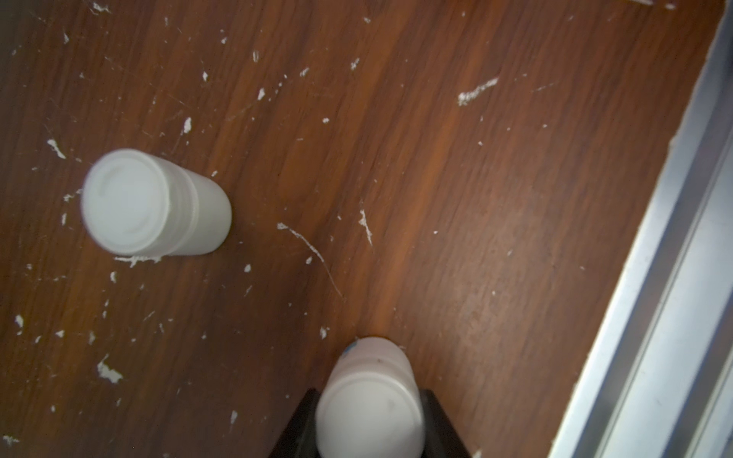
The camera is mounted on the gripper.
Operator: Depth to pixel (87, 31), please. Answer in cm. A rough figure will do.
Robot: 13 centimeters
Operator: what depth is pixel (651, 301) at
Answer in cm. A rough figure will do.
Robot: 10 centimeters
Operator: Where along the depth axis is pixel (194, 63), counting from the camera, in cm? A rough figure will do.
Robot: 12 centimeters
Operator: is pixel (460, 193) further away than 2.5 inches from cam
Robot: yes
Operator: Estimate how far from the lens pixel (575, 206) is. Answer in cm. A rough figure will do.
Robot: 11 centimeters
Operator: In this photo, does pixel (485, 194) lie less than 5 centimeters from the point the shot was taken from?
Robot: no
